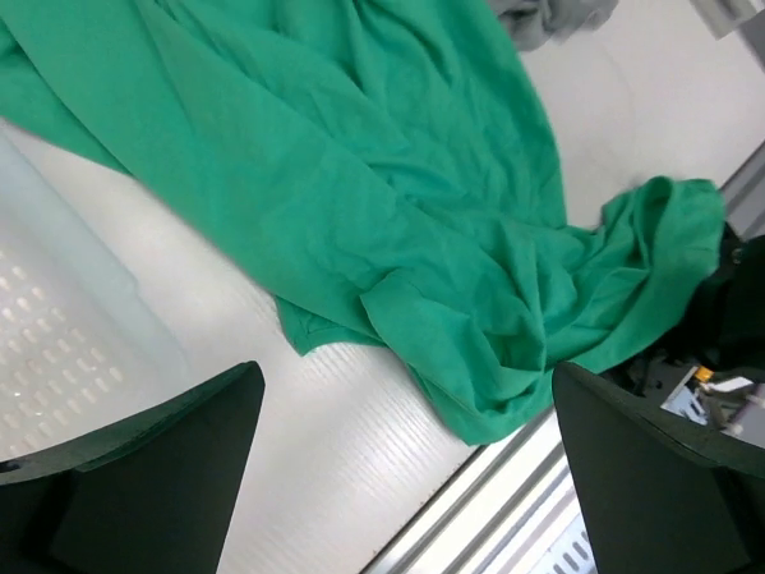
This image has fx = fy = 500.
Carrying the grey cloth at x=531, y=22 to the green cloth at x=359, y=147 means a horizontal move to the left in the frame.
For the grey cloth at x=531, y=22 versus the green cloth at x=359, y=147 in the camera frame, the vertical direction is up.
